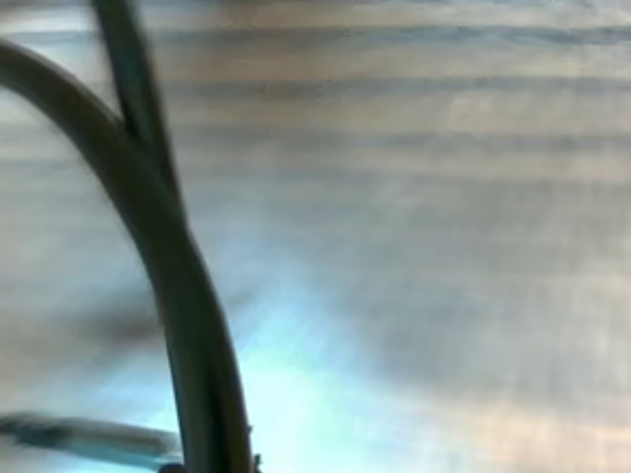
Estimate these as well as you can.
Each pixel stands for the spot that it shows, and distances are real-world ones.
Point x=238, y=212 and point x=623, y=469 sit about four inches from each other.
From the lens, point x=623, y=469 is about seven inches away.
The distance between the camera and point x=383, y=417 comes out to six inches.
The photo places point x=567, y=150 at a depth of five inches.
